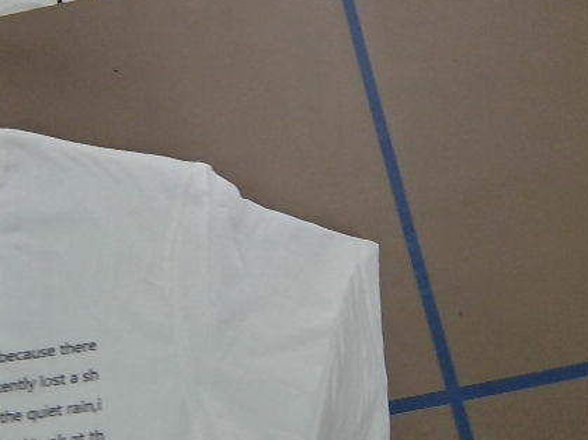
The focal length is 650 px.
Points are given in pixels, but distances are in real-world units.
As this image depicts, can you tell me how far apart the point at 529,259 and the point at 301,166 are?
193mm

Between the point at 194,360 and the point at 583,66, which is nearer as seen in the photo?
the point at 194,360

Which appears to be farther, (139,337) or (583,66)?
(583,66)

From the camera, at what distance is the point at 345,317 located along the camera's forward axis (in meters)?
0.48

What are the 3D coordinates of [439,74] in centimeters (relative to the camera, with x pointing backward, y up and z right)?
(-56.1, 12.4, 12.3)

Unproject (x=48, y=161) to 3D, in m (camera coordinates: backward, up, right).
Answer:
(-0.541, 0.050, -0.211)

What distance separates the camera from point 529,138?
0.55 metres

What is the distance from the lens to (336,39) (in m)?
0.57

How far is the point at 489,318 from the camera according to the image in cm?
51.2

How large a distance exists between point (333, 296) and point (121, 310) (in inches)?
6.64

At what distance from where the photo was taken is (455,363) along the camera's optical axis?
0.50 m

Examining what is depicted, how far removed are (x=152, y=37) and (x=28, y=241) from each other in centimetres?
21.0

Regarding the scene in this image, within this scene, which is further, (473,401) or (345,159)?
(345,159)

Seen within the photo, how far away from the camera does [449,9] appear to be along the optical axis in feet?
1.89

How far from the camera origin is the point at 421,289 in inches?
20.37

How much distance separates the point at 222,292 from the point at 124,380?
0.334 feet

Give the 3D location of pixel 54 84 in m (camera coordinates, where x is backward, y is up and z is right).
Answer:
(-0.558, 0.120, -0.213)

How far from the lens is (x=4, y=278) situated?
20.34 inches

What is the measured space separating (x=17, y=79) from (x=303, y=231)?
11.42 inches

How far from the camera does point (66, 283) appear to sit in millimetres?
516

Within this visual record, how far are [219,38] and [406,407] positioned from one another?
34.3 cm
